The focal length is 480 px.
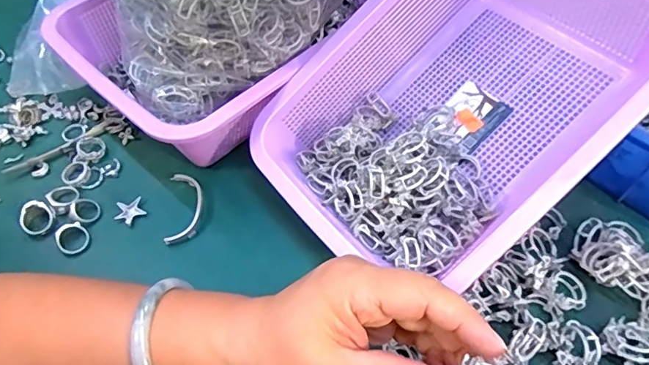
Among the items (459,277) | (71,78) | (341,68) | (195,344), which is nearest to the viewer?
(195,344)

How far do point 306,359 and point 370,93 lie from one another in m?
0.245

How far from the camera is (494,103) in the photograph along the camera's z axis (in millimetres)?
380

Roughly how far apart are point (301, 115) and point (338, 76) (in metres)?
0.043

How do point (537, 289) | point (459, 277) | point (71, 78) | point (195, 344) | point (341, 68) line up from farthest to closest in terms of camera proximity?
point (71, 78) → point (341, 68) → point (537, 289) → point (459, 277) → point (195, 344)

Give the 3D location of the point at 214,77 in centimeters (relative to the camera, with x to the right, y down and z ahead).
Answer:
(-8.7, -8.3, 37.1)

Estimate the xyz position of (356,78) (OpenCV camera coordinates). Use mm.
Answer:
(25, -85, 389)

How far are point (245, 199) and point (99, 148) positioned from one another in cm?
14.6

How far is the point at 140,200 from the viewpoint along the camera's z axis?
38.5cm

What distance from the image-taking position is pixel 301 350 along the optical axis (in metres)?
0.220

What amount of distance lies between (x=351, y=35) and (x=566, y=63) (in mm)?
165

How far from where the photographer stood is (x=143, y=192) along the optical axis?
0.392 metres

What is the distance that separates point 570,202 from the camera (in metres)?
0.394

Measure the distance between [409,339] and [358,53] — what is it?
221mm

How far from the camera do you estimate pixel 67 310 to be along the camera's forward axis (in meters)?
0.259

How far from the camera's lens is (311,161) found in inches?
14.71

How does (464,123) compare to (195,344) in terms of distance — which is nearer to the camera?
(195,344)

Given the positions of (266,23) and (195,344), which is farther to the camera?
(266,23)

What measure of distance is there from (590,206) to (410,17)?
20.7 cm

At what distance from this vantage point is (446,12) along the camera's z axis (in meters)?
0.404

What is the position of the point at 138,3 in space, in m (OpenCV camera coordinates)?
(-0.136, -0.131, 0.338)

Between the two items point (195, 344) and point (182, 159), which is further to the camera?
point (182, 159)

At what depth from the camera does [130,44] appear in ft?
1.265
